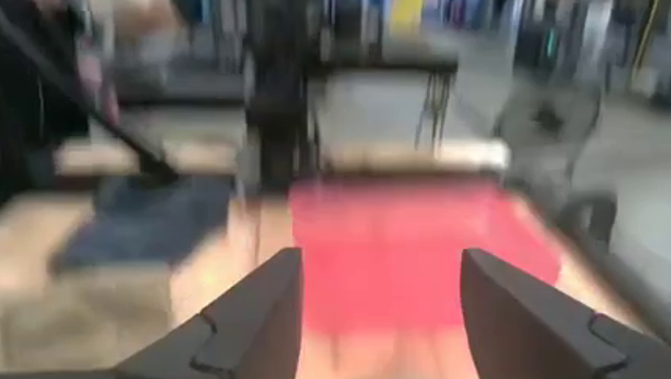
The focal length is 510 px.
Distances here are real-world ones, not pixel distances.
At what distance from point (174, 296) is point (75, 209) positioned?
0.795 feet

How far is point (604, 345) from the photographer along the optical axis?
6.6 centimetres

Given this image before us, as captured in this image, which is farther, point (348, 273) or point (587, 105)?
point (587, 105)

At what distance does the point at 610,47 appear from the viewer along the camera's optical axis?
4372mm

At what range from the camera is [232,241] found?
1.987 feet

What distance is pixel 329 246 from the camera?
0.598 metres

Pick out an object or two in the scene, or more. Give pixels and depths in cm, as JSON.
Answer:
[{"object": "red bin", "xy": [413, 251], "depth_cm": 59.5}]

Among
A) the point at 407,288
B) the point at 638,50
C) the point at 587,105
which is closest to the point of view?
the point at 407,288

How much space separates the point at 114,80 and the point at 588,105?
8.747 ft

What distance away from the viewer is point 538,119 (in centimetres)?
283.4

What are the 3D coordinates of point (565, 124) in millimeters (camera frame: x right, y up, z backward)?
(1299, 367, -2838)

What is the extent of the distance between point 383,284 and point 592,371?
0.466 m

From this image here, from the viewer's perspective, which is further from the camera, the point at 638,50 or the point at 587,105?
the point at 638,50

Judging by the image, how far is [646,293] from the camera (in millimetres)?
516

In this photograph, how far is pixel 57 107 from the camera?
0.724m

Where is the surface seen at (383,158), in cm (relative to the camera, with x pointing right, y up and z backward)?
(7.7, 4.9, -80.5)

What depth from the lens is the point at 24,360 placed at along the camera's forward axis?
0.393 metres

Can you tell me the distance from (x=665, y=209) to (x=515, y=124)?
86.1 centimetres
